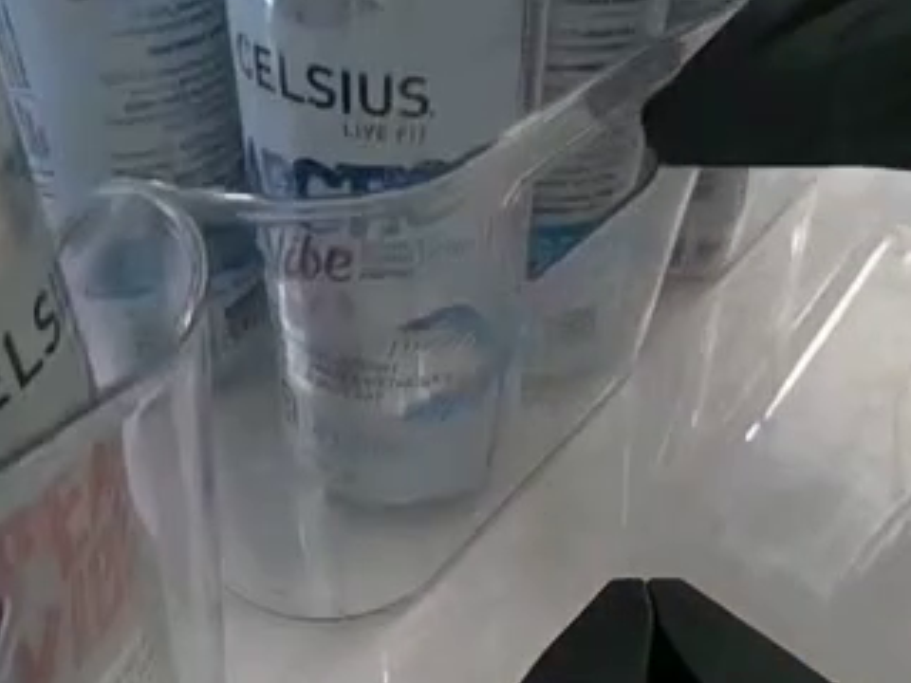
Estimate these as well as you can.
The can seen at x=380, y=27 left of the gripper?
yes
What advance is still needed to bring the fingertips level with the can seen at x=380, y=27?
about 5.4 centimeters
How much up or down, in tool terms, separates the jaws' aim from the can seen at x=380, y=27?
7.0 centimeters up
